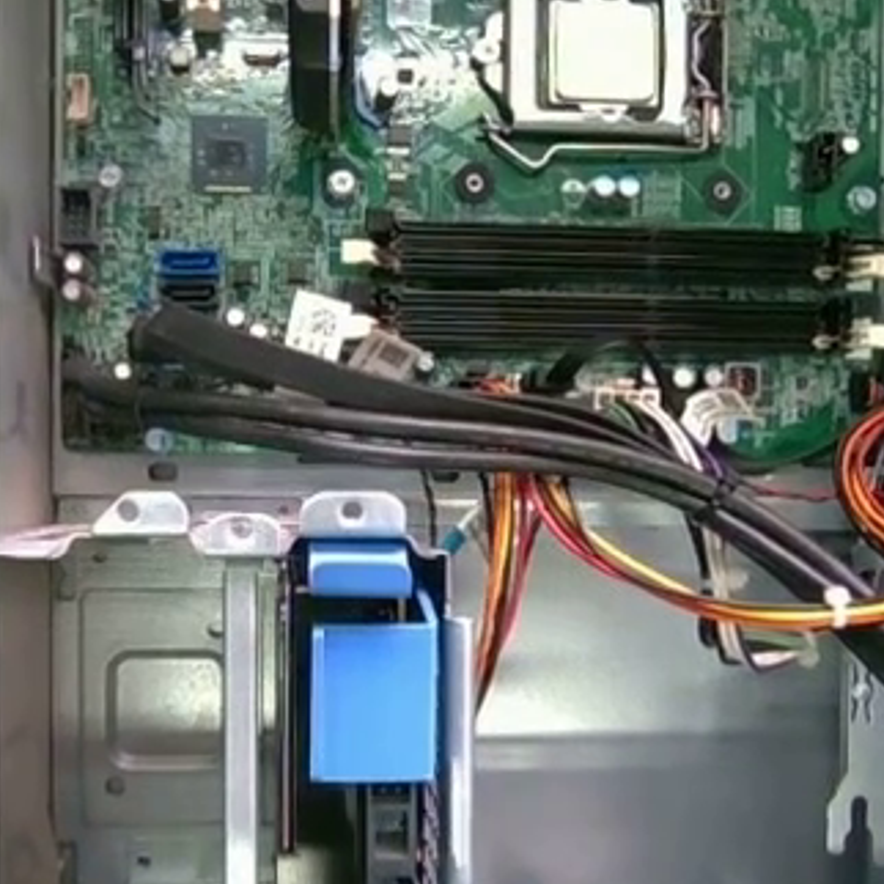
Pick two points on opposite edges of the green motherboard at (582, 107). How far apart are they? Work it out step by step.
Actual size ≈ 24.2 cm
Edge pixels: (64, 107), (879, 107)
Size in pixels = 879 - 64 = 815 px
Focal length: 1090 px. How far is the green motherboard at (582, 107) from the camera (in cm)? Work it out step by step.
Depth = focal length · actual size / size in pixels = 1090 · 24.2 / 815 = 32.4 cm
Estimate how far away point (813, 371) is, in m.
0.33
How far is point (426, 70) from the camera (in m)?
0.32
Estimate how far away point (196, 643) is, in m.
0.33
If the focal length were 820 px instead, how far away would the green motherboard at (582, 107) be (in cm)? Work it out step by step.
Depth = focal length · actual size / size in pixels = 820 · 24.2 / 815 = 24.3 cm
